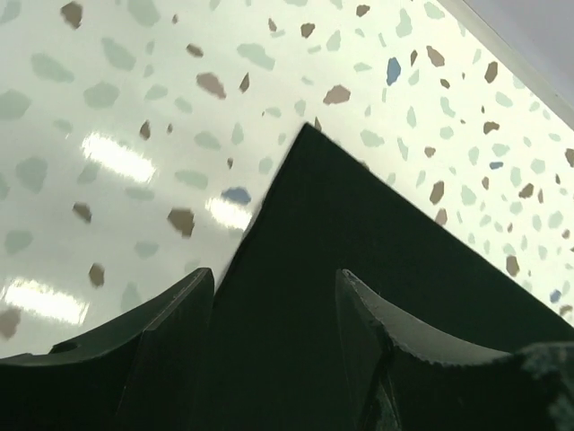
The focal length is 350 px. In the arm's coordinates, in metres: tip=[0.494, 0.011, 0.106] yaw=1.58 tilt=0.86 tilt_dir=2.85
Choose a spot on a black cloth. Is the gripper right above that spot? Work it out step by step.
Black cloth: pixel (273, 376)
Where the gripper would land: (234, 251)
Gap right in the image ≈ 0.027 m
Gap up in the image ≈ -0.090 m
Image right, in the arm's axes = (cos(yaw), sin(yaw)) = (cos(1.58), sin(1.58)) = (-0.009, 1.000)
Image up, in the arm's axes = (-sin(yaw), cos(yaw)) = (-1.000, -0.009)
Move = gap right × image right + gap up × image up = 0.027 × (-0.009, 1.000) + (-0.090) × (-1.000, -0.009) = (0.090, 0.028) m
Target = tip + move = (0.494, 0.011) + (0.090, 0.028) = (0.584, 0.039) m
Distance to move = √(0.090² + 0.028²) = 0.094 m
Lined up (within 0.02 m)? 0.094 ≥ 0.02, so no
